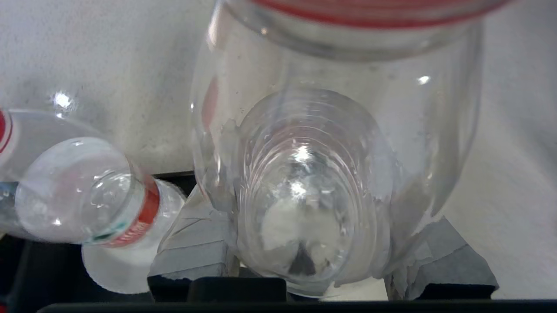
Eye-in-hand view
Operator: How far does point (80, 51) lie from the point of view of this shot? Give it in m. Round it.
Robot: approx. 0.31 metres
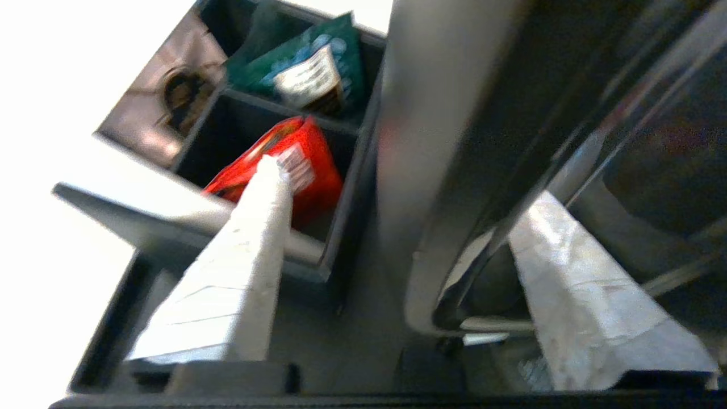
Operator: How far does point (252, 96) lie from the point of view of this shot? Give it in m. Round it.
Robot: approx. 0.19 metres
